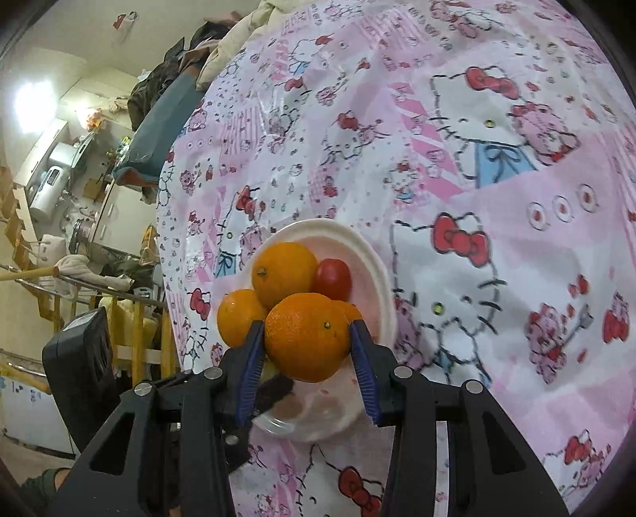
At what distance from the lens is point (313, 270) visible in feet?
0.678

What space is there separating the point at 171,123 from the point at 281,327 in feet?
1.992

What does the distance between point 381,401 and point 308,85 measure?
0.377 meters

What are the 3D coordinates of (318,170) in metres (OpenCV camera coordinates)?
(0.010, -0.094, 0.232)

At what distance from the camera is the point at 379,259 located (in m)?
0.164

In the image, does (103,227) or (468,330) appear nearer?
(468,330)

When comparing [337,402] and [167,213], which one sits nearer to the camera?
[337,402]

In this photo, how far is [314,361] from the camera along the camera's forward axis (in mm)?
104

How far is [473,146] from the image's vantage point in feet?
0.456

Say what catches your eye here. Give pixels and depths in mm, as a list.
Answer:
- orange [308, 336]: 105 mm

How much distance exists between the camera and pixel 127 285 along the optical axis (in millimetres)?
1151

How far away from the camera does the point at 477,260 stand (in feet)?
0.409

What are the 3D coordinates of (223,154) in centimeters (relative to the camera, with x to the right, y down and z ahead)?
(-15.3, -20.0, 39.4)

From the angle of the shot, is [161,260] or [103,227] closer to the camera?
[161,260]

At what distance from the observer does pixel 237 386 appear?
0.072 m

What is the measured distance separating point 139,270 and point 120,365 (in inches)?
35.64

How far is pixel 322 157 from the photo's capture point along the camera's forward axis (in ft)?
0.758

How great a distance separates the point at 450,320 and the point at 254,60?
63.8 cm
